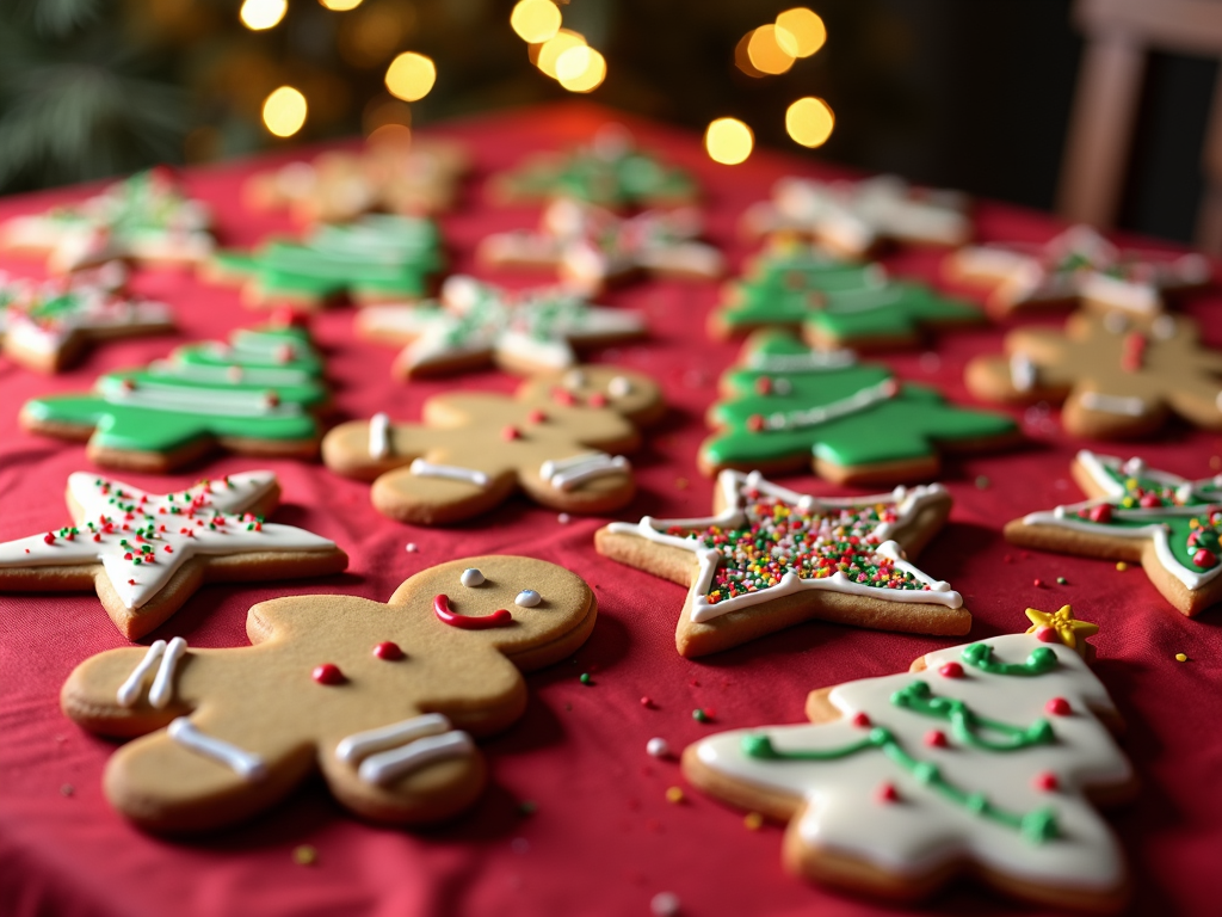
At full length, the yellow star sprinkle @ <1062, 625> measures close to 1.5 centimeters.
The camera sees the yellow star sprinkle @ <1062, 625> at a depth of 40.9 centimeters.
